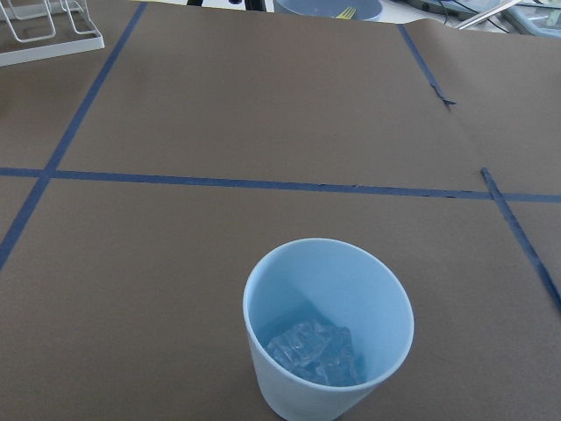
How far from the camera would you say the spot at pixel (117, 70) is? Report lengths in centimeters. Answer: 47.4 centimeters.
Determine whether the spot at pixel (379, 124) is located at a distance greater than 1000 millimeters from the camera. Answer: No.
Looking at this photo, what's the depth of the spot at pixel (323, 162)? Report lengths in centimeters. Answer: 39.0 centimeters.
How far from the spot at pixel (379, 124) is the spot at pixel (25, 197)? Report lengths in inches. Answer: 13.6 inches.
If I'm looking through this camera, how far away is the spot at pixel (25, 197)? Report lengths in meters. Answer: 0.325 meters.
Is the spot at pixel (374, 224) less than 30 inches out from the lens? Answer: Yes.
